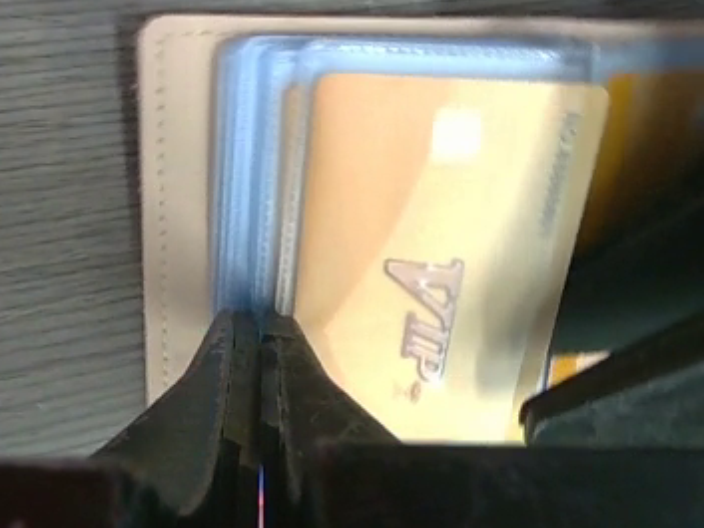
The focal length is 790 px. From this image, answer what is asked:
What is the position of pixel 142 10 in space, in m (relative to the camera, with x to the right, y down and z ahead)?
(-0.036, -0.043, 0.130)

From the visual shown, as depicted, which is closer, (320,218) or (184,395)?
(184,395)

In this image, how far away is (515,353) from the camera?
164 mm

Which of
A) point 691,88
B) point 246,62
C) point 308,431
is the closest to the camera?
point 308,431

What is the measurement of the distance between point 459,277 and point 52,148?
79 millimetres

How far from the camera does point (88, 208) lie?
0.138 meters

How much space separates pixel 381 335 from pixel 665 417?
5.2 centimetres

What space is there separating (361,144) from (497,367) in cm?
5.6

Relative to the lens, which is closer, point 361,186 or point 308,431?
point 308,431

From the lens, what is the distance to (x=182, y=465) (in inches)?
3.05

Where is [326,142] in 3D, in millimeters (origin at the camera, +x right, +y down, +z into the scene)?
(-5, -22, 138)

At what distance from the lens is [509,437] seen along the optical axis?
17.2 cm

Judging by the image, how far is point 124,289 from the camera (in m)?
0.145

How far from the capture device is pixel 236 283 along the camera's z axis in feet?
0.479

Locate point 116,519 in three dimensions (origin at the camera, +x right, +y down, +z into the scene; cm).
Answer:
(-1.0, 1.1, 3.3)

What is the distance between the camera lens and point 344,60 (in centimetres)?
13.5

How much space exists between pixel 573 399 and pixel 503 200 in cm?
3.8

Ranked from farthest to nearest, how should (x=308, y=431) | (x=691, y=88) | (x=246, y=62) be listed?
(x=691, y=88) > (x=246, y=62) > (x=308, y=431)

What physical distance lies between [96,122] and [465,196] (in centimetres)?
6.8

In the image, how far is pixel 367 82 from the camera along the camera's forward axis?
5.37 inches

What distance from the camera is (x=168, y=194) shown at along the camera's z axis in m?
0.138

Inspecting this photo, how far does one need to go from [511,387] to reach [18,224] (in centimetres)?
10.3
